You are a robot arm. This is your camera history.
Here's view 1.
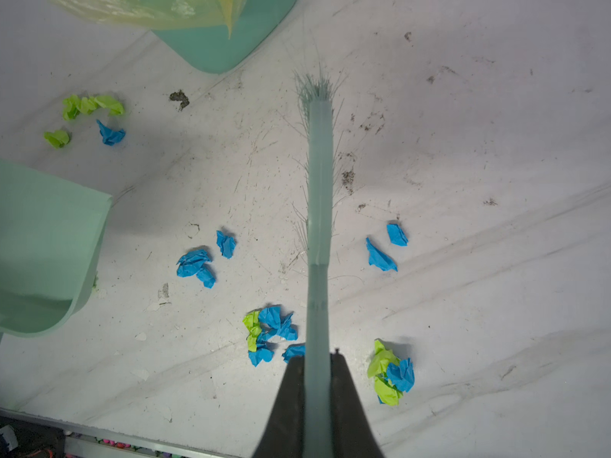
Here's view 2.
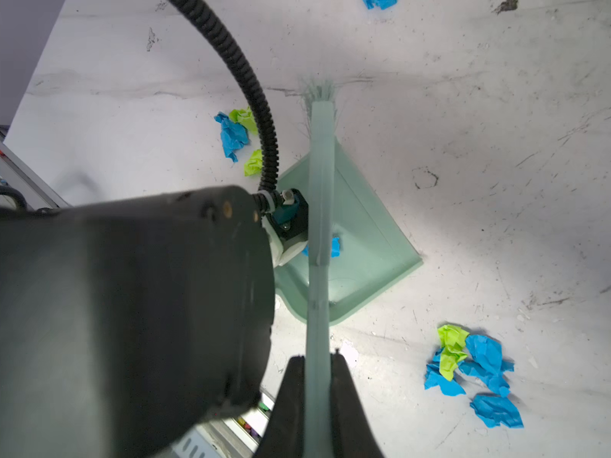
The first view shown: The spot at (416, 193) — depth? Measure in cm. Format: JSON {"result_cm": 28.9}
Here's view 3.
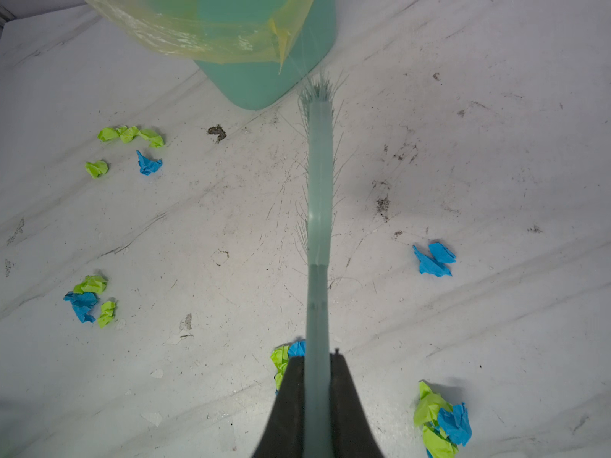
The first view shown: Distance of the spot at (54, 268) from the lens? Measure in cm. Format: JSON {"result_cm": 25.4}
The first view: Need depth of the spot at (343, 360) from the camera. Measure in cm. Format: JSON {"result_cm": 8.7}
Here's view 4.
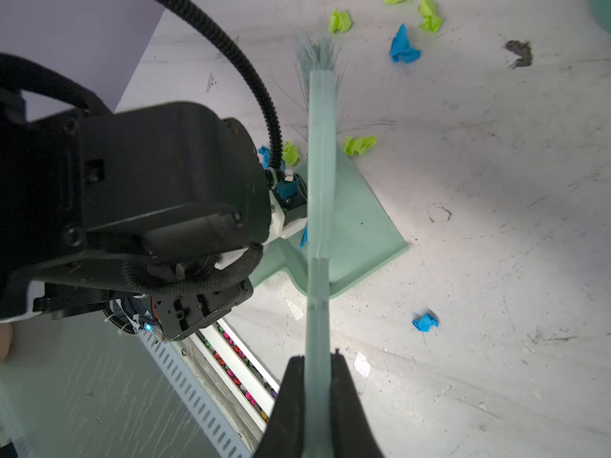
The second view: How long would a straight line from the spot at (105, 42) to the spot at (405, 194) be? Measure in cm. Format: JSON {"result_cm": 43.7}
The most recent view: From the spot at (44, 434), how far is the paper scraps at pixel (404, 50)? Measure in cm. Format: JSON {"result_cm": 81.7}
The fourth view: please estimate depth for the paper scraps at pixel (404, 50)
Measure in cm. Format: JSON {"result_cm": 27.9}
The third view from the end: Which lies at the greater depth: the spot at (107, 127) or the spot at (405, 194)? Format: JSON {"result": "spot at (107, 127)"}
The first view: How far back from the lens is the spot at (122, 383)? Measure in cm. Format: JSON {"result_cm": 36.9}
